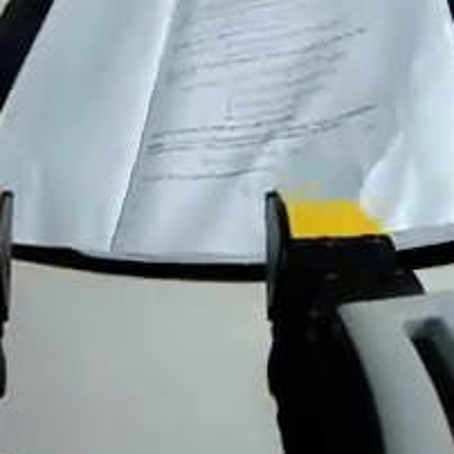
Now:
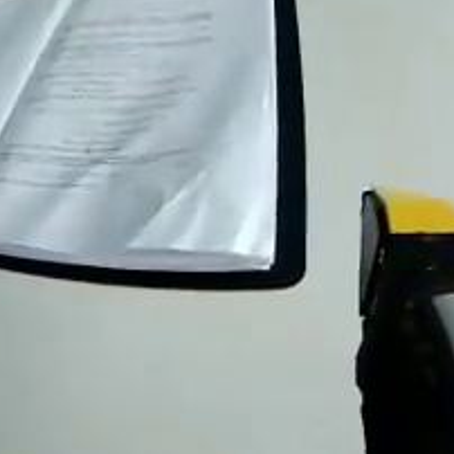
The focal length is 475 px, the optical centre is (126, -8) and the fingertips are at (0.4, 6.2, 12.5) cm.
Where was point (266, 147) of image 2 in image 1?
out of view
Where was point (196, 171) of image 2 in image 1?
[393, 130]
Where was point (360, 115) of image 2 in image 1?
out of view
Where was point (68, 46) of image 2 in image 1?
[200, 5]
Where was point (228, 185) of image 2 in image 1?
[432, 141]
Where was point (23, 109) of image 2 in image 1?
[166, 88]
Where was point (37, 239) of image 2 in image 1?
[218, 241]
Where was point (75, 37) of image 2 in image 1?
out of view
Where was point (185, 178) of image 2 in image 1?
[382, 141]
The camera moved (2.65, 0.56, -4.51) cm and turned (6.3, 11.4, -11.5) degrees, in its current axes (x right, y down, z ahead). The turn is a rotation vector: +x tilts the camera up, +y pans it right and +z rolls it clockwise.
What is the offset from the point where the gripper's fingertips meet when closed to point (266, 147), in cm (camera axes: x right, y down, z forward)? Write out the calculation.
In image 1: out of view, so can't triangulate
Estimated depth: about 23.4 cm
Right of the camera: about 7.4 cm
Down from the camera: about 8.2 cm
Offset = (right, down, depth) - fingertips = (7.4, 8.2, 23.4) - (0.4, 6.2, 12.5) = (7.0, 2.0, 10.9) cm
Would the fingertips close on that exact spot? no
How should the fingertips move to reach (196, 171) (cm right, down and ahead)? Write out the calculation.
In image 1: (393, 130)
Lens distortion: too large to triangulate
Estimated depth: about 22.9 cm
Right of the camera: about 3.6 cm
Down from the camera: about 9.2 cm
Offset = (right, down, depth) - fingertips = (3.6, 9.2, 22.9) - (0.4, 6.2, 12.5) = (3.2, 3.0, 10.4) cm
Would the fingertips close on that exact spot? no
